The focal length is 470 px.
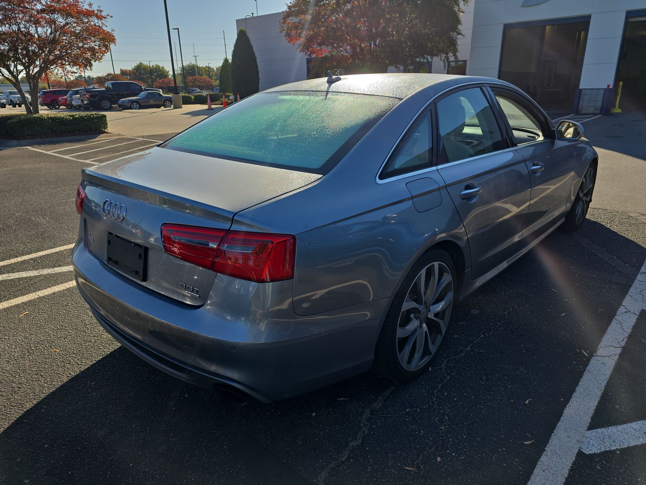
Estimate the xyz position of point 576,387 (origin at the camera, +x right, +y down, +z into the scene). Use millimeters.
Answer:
(1403, 803, 2582)

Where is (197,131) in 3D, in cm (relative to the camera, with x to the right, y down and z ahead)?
(-81, -72, 302)

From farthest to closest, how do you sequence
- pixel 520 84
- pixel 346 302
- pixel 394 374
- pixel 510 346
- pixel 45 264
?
pixel 520 84, pixel 45 264, pixel 510 346, pixel 394 374, pixel 346 302

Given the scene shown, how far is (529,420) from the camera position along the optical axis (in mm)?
2344

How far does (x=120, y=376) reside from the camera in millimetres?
2678

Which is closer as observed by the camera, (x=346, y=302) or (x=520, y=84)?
(x=346, y=302)

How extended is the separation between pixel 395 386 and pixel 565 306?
5.58 ft

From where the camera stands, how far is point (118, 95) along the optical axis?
103 ft

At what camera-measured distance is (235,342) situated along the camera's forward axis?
183 centimetres

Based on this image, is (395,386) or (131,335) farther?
(395,386)

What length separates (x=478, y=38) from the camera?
2291cm

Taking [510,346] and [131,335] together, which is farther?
[510,346]

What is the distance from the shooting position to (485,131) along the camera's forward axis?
3.20m

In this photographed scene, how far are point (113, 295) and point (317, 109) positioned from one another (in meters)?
1.50

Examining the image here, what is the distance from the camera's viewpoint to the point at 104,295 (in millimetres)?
2287

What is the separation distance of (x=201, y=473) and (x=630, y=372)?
2425 mm

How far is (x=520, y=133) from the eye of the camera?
397 centimetres

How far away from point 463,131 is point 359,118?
2.79 feet

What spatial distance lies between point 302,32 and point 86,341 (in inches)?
921

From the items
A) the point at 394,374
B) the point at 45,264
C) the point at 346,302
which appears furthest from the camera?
the point at 45,264

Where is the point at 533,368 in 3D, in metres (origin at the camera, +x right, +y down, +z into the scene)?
(1.24, 0.74, 2.76)

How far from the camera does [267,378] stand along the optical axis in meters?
1.91

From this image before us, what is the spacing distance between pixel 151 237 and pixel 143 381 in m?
1.05
